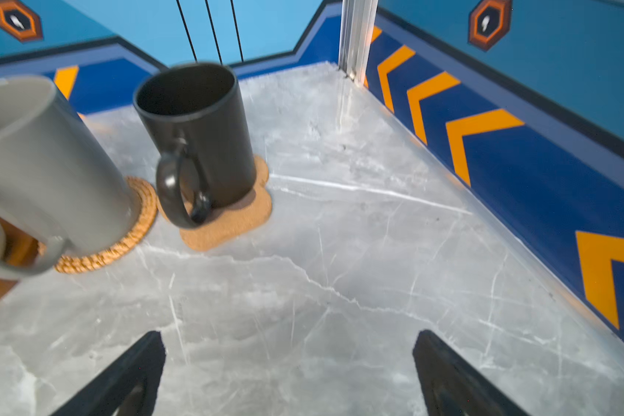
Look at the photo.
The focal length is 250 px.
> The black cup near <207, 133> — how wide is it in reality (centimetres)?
Approximately 7.2 cm.
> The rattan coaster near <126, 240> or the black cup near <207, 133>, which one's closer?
The black cup.
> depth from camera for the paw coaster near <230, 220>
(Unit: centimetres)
Approximately 23.8 cm.
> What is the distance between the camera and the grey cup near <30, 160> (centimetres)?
Approximately 15.3 cm.
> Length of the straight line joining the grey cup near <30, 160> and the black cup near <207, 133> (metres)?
Approximately 0.106 m.
